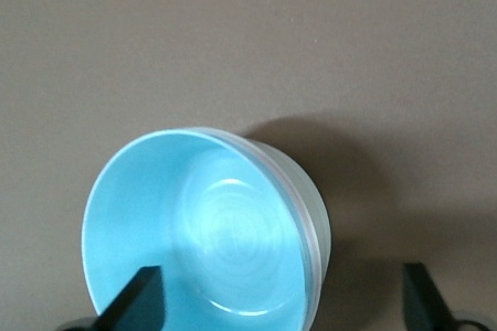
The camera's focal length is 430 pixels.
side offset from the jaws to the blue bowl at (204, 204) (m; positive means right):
-0.04
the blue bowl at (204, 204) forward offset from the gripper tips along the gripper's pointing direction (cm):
6
